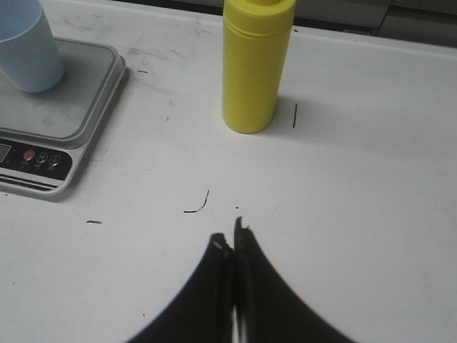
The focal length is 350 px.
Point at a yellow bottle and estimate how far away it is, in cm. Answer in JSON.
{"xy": [258, 25], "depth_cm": 28.9}
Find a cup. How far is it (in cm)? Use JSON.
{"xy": [31, 61], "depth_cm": 35.1}
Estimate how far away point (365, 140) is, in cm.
41.9
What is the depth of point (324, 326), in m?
0.065
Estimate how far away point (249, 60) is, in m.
0.319
